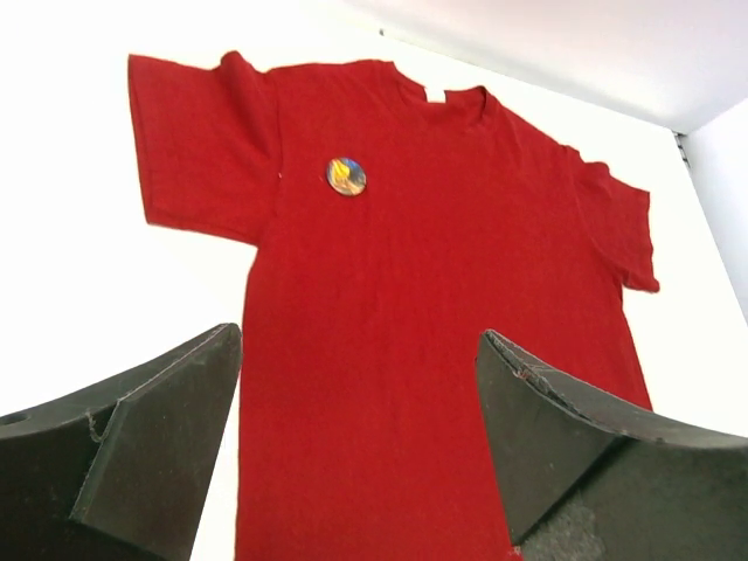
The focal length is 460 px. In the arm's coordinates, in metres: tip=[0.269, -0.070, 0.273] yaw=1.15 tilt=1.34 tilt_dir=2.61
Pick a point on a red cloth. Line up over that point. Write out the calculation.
Red cloth: pixel (482, 227)
Where the gripper would land: (232, 427)
Offset right in the image ≈ 0.259 m
Offset up in the image ≈ 0.249 m
Image right, in the arm's axes = (cos(yaw), sin(yaw)) = (cos(1.15), sin(1.15)) = (0.408, 0.913)
Image up, in the arm's axes = (-sin(yaw), cos(yaw)) = (-0.913, 0.408)
Move = offset right · image right + offset up · image up = 0.259 · (0.408, 0.913) + 0.249 · (-0.913, 0.408) = (-0.122, 0.338) m
New position = tip + move = (0.269, -0.070) + (-0.122, 0.338) = (0.147, 0.268) m
Distance to move = √((-0.122)² + 0.338²) = 0.359 m
Lined up before moving (within 0.02 m)? 0.359 ≥ 0.02, so no
